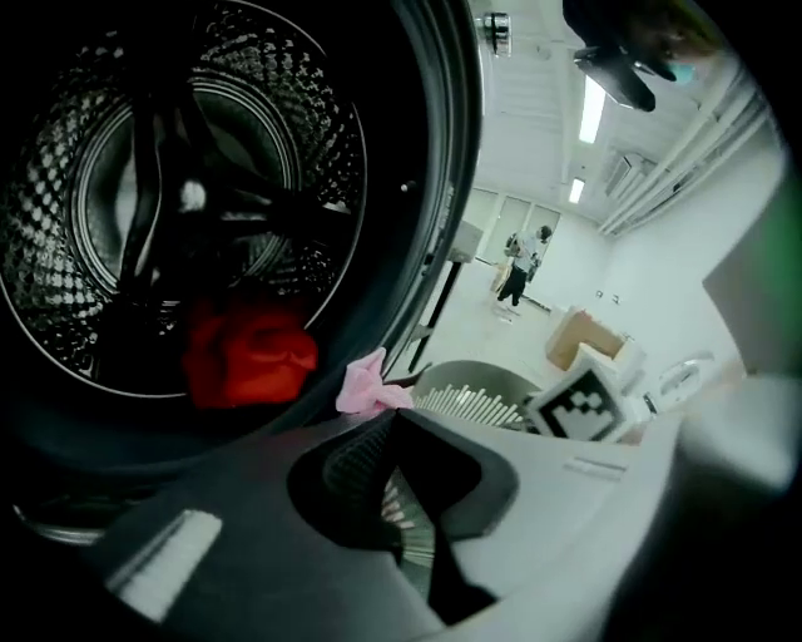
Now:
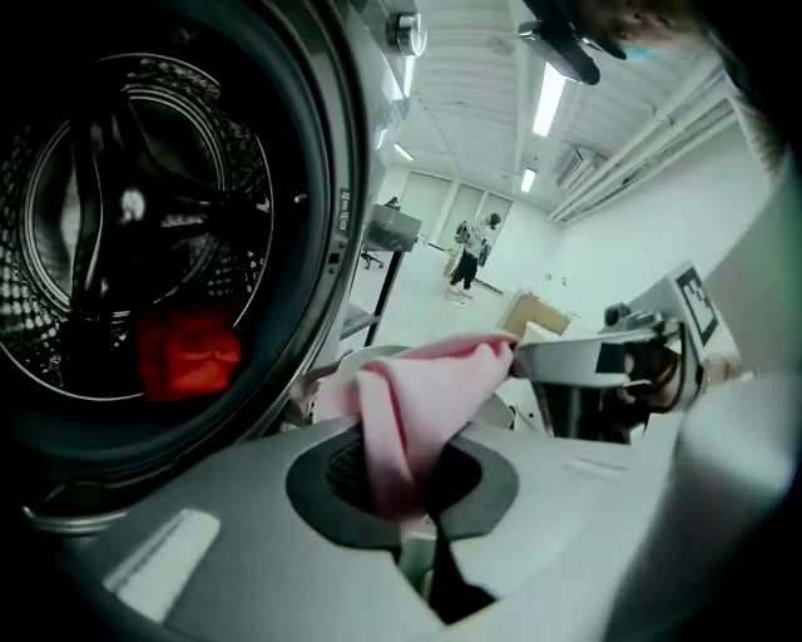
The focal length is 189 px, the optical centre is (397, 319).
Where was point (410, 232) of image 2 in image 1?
[472, 242]
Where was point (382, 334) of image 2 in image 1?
[432, 348]
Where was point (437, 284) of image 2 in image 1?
[485, 299]
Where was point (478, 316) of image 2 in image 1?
[526, 335]
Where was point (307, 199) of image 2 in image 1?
[418, 187]
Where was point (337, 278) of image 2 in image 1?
[424, 282]
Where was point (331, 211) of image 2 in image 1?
[439, 204]
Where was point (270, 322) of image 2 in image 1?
[353, 325]
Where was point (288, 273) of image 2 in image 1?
[382, 271]
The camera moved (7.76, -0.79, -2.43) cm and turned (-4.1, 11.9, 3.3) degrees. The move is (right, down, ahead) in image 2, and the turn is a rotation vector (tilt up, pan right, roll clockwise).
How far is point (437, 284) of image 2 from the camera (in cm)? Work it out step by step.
In image 1: (485, 299)
Lens distortion: small
Without the rotation = (485, 299) rotated by (4.1, -11.9, -3.3) degrees = (440, 283)
Shift in x = 440 − 437 = 3 px, too small to triangulate
Estimated depth ≈ 305.7 cm
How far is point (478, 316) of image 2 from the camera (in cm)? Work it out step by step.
In image 1: (526, 335)
Lens distortion: too large to triangulate
Estimated depth ≈ 257.5 cm
